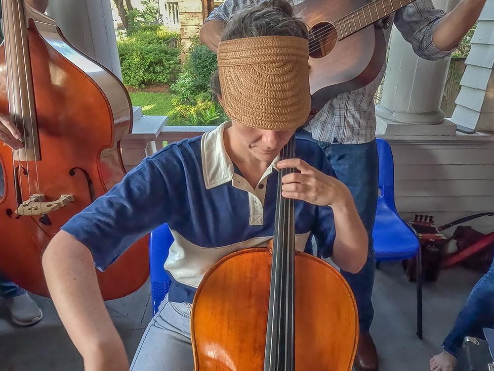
Physically, the blue plastic chair near <394, 225> is about 0.75 m in length.
Of the blue plastic chair near <394, 225> and the double bass bridge, the camera is farther from the blue plastic chair.
The vector from the double bass bridge near <42, 205> to the white shoe near <24, 310> has a length of 0.59 m.
The physical width of the straw visor hat comes out to 0.20 m.
The vector from the straw visor hat near <265, 80> to the blue plastic chair near <394, 225> has a length of 1.02 m.
The breadth of the white shoe is about 0.11 m.
